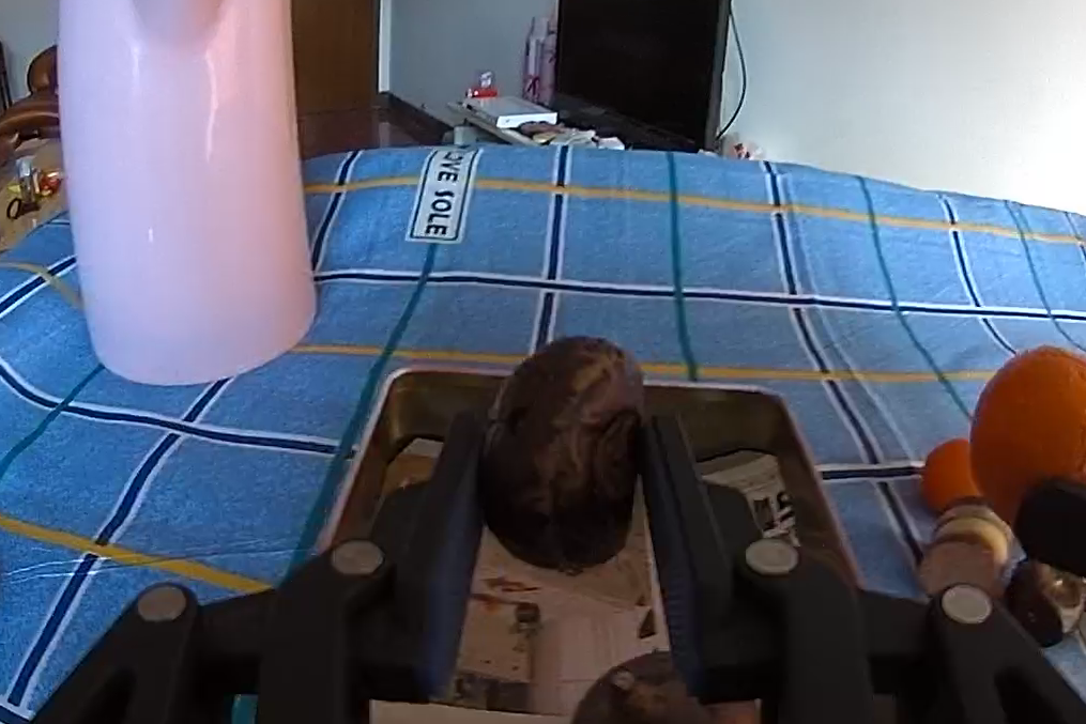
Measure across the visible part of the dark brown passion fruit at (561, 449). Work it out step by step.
Real size ≈ 4.1 cm
Endpoints: (545, 568), (577, 336)
Apparent size = √((577 - 545)² + (568 - 336)²) = 234 px
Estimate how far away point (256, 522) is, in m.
0.21
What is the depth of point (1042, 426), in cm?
10.7
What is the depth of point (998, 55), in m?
1.11
